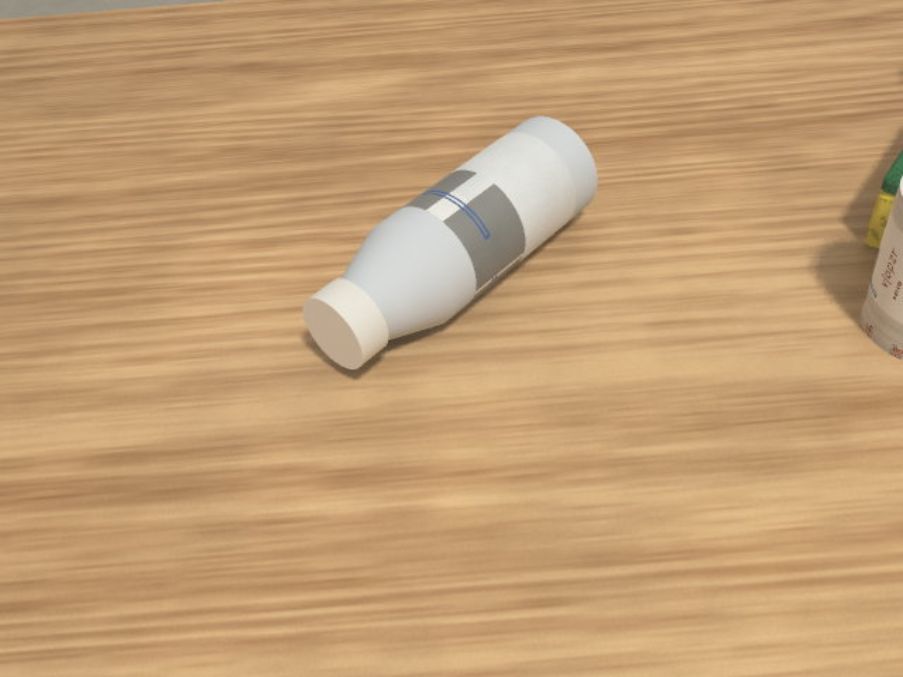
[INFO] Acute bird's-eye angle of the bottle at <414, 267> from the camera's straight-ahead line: 45 degrees
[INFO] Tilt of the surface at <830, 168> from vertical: 90 degrees
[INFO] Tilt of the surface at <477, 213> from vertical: 57 degrees
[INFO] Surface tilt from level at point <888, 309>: 88 degrees
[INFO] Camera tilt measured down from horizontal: 44 degrees
